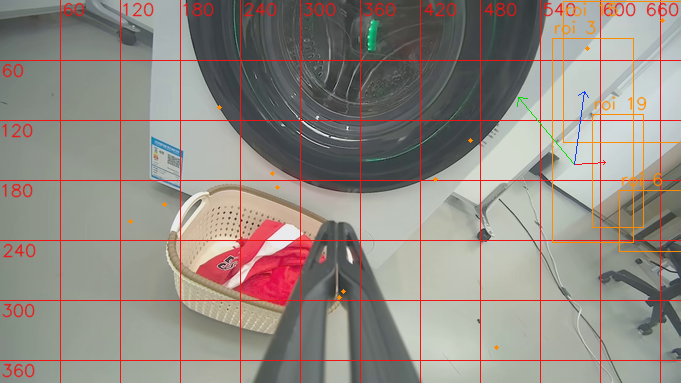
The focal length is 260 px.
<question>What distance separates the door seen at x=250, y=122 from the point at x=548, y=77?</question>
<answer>The segment joining the door seen at x=250, y=122 and the point at x=548, y=77 has a length of 18.5 in.</answer>
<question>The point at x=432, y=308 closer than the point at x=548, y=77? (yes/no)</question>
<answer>no</answer>
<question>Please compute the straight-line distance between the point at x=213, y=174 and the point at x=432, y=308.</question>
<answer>Between the point at x=213, y=174 and the point at x=432, y=308, the distance is 25.4 in.</answer>
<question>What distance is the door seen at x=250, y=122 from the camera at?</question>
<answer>In this image, the depth of the door seen at x=250, y=122 is roughly 17.3 in.</answer>
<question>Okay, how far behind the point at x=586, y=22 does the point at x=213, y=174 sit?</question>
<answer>Compared with the point at x=586, y=22, the point at x=213, y=174 is farther from the lens by 8.2 in.</answer>
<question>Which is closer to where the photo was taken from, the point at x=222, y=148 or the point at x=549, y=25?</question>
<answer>Looking at the point at x=222, y=148 and the point at x=549, y=25, the camera sits closer to the point at x=549, y=25.</answer>
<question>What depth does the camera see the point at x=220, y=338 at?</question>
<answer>From where the picture was taken, the point at x=220, y=338 is about 15.9 in away.</answer>
